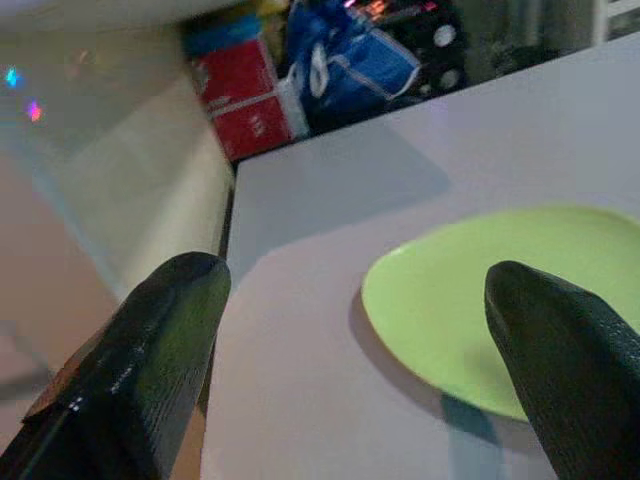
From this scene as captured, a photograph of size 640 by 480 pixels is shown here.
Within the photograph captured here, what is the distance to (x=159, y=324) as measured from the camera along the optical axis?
68mm

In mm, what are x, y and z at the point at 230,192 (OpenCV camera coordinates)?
(-184, -90, 794)

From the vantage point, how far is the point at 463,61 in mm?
1066

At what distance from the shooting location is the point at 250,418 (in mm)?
301

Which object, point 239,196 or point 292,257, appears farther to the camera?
point 239,196

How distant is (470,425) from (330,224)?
0.973 feet

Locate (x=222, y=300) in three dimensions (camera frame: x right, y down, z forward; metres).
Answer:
(-0.025, 0.015, 0.099)

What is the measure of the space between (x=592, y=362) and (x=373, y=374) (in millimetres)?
249

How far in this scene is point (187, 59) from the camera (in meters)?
0.788

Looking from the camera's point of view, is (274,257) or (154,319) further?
(274,257)

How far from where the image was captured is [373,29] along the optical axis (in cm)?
90.2

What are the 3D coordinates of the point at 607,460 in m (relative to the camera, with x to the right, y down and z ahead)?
(0.043, 0.033, 0.062)

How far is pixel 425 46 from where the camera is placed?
1.052 meters

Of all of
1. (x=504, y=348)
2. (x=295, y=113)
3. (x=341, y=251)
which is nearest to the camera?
(x=504, y=348)

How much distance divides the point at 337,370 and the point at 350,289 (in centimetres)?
9.1

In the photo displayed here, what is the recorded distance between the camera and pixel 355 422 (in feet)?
0.900

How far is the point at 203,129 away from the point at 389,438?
0.654 meters

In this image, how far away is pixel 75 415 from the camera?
5.5 cm

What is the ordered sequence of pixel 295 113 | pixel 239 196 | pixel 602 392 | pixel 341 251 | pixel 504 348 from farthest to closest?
1. pixel 295 113
2. pixel 239 196
3. pixel 341 251
4. pixel 504 348
5. pixel 602 392

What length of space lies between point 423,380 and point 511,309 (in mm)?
215

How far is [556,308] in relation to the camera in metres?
0.074

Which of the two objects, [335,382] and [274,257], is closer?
[335,382]

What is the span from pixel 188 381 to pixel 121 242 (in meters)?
0.310
